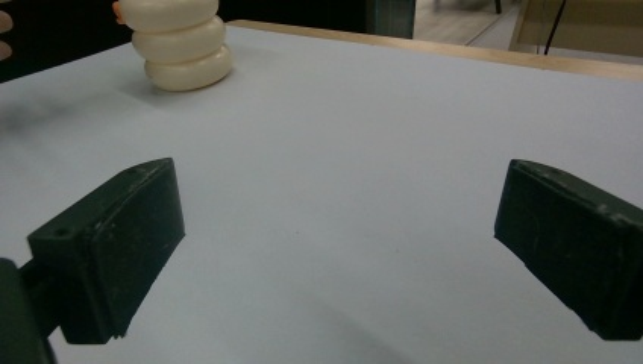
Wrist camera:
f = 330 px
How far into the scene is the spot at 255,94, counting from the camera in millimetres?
I'd estimate 355 mm.
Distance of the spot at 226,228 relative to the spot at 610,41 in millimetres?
Somewhere around 1530 mm.
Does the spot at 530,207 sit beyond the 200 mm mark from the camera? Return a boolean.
False
